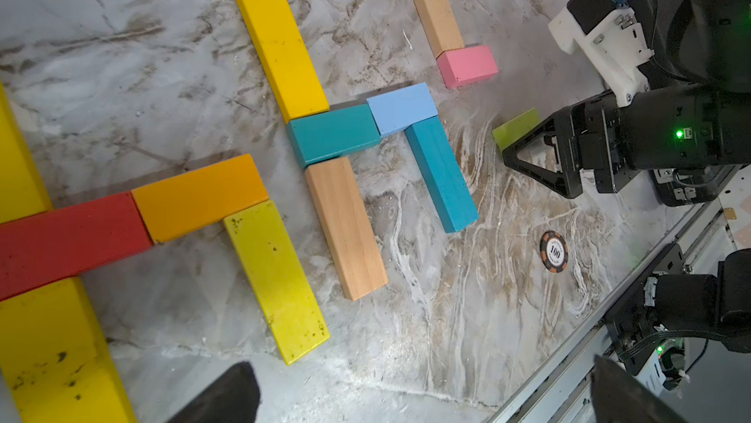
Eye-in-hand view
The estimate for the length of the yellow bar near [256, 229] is 88 millimetres.
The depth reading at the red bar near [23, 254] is 150 millimetres.
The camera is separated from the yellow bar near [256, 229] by 201 millimetres.
